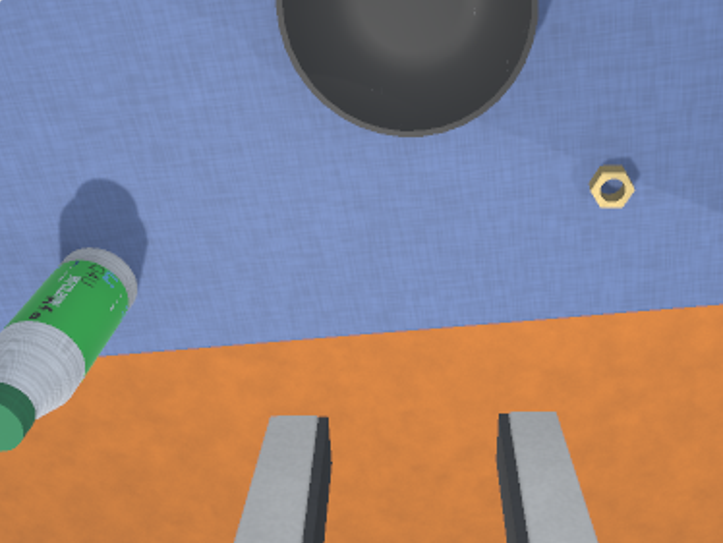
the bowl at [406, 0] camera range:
0.401 m
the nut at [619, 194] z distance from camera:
0.433 m
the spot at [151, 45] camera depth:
0.430 m
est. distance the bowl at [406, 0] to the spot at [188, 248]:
0.183 m
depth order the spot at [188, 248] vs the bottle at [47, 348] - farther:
the spot at [188, 248]
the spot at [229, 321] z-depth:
0.505 m
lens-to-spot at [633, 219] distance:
0.444 m
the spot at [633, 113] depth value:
0.417 m
